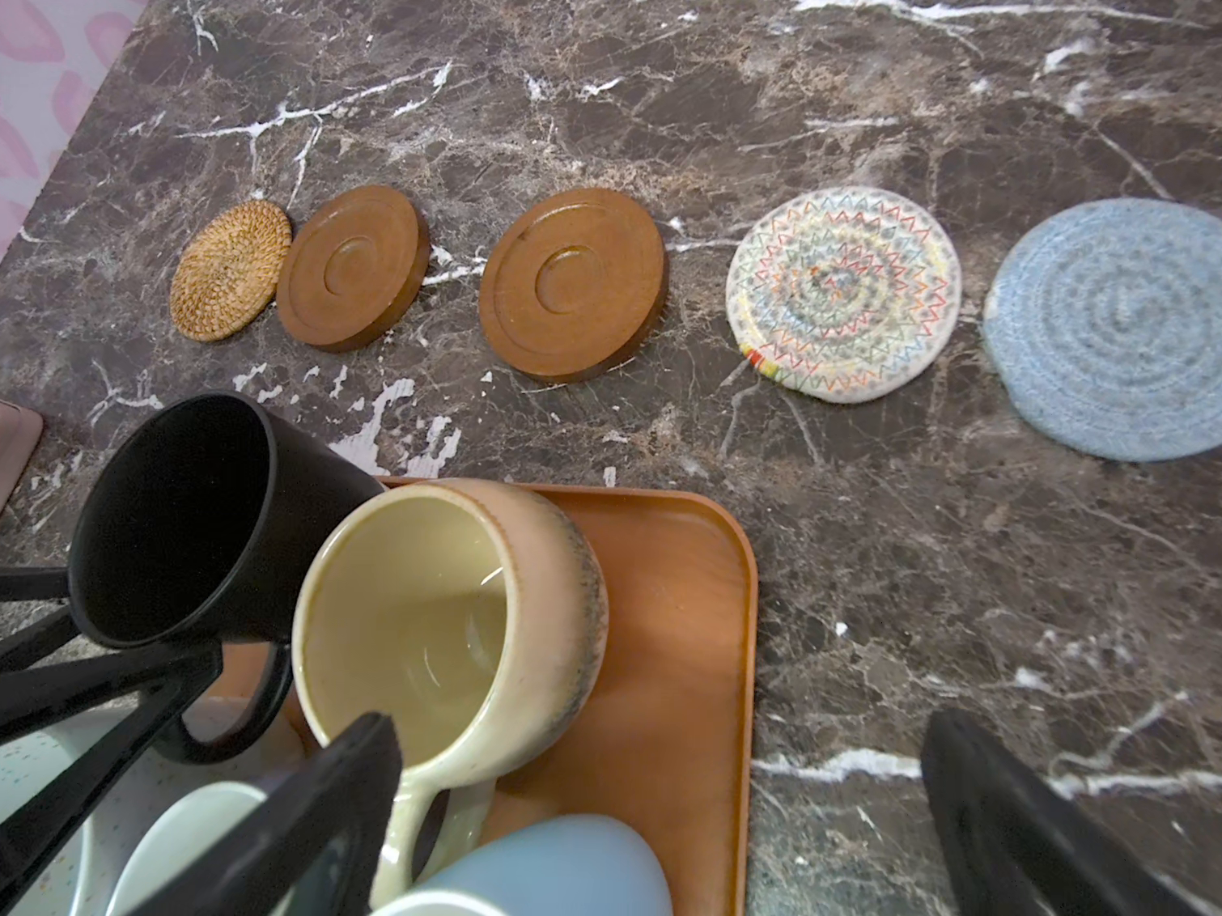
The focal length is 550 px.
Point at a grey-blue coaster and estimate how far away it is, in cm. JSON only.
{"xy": [1139, 307], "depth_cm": 22.1}
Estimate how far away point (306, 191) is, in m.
0.400
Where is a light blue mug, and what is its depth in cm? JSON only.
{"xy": [572, 867], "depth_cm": 16.6}
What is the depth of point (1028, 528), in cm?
21.5
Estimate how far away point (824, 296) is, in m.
0.260
